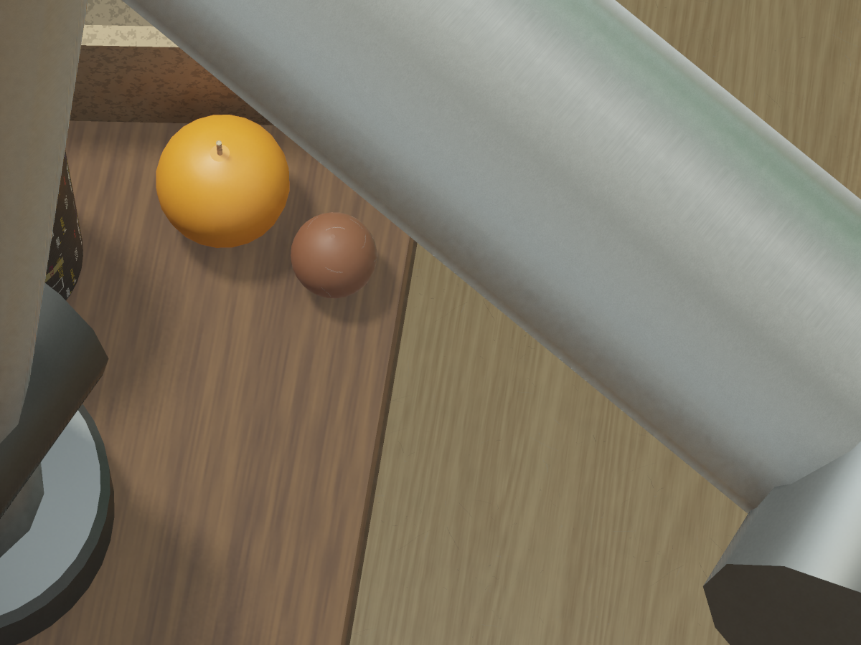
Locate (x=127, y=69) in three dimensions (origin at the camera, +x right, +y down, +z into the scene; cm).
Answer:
(-14.0, -11.7, 171.9)

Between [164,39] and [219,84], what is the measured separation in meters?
0.043

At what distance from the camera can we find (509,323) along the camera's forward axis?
2389mm

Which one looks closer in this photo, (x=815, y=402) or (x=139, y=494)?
(x=815, y=402)

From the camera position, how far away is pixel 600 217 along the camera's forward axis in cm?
93.6

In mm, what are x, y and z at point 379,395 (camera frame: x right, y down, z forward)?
(-23, 33, 1709)

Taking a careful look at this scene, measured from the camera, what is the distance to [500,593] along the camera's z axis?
231.3cm

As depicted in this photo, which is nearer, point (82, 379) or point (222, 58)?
point (222, 58)

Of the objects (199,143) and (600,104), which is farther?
(199,143)

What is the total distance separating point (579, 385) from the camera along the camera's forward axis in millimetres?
2372

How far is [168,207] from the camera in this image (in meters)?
1.708

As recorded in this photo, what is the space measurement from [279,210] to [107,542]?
0.174 meters

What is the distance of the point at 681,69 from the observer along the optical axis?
0.959 m

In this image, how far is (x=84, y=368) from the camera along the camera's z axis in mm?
1563

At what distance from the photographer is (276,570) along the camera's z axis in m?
1.674

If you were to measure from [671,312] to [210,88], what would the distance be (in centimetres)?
82.3

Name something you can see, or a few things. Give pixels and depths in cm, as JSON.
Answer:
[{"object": "ball", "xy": [333, 255], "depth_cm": 169.7}]

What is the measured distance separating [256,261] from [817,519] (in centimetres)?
83.8
